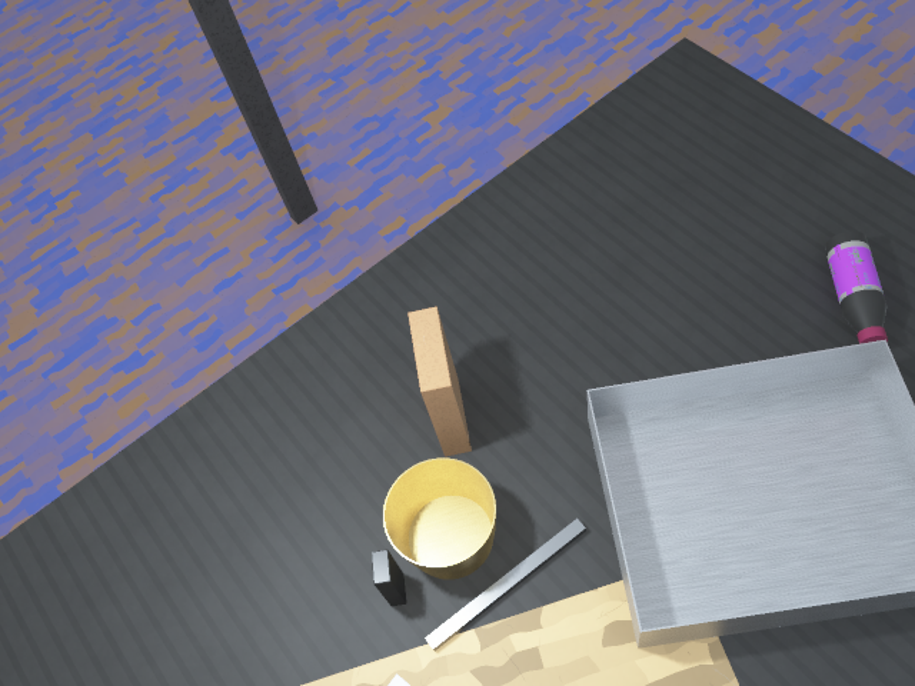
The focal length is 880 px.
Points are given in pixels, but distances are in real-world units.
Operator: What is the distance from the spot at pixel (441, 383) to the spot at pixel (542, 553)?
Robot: Roughly 22.3 centimeters.
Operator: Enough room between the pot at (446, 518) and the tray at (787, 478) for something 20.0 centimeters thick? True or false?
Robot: False.
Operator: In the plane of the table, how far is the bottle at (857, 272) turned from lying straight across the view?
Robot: Roughly 90 degrees.
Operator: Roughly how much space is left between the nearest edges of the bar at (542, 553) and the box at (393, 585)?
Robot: Roughly 4.5 centimeters.
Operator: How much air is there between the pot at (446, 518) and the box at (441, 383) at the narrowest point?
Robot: Roughly 3.9 centimeters.
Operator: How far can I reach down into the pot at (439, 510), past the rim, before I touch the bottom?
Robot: Roughly 8.0 centimeters.
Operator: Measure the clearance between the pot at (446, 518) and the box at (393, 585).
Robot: Roughly 0.6 centimeters.
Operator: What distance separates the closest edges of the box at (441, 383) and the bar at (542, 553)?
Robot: Roughly 14.5 centimeters.
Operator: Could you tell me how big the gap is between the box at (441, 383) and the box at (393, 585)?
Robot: Roughly 14.6 centimeters.
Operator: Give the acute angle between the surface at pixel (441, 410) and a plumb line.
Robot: Roughly 0 degrees.
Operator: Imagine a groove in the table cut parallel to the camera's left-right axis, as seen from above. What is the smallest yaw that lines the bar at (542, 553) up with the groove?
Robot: Roughly 36 degrees.
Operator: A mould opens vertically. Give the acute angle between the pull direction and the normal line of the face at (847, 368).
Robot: Roughly 89 degrees.
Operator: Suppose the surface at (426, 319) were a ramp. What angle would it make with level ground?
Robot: Roughly 0 degrees.
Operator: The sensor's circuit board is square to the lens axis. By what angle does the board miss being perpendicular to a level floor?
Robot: Roughly 58 degrees.
